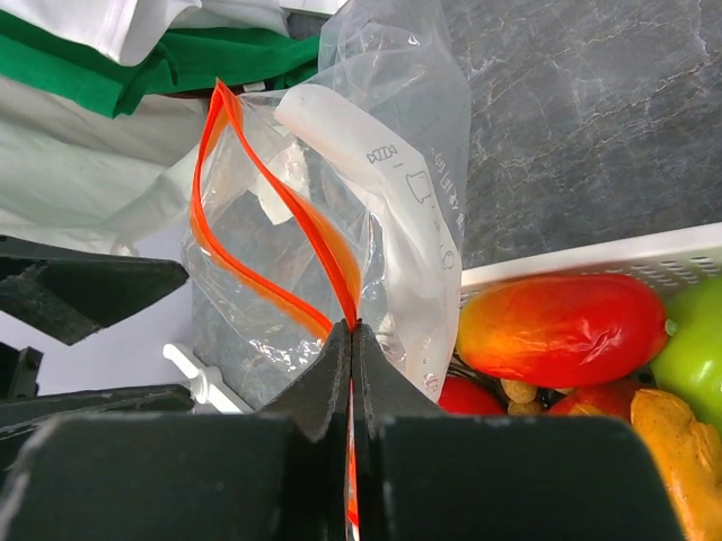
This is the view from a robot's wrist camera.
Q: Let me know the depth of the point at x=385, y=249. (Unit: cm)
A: 14.0 cm
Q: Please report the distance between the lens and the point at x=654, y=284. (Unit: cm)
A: 23.3 cm
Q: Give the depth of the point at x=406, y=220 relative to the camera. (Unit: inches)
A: 5.5 in
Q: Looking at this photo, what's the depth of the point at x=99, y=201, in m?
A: 0.456 m
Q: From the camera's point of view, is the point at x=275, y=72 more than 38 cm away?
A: yes
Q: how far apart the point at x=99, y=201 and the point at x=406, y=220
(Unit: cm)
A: 42.9 cm
